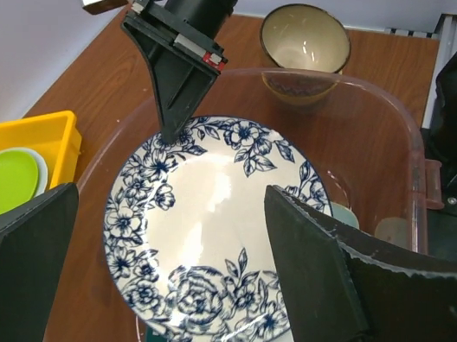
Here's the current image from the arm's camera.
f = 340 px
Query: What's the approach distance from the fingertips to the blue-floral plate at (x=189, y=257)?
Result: Roughly 37 mm
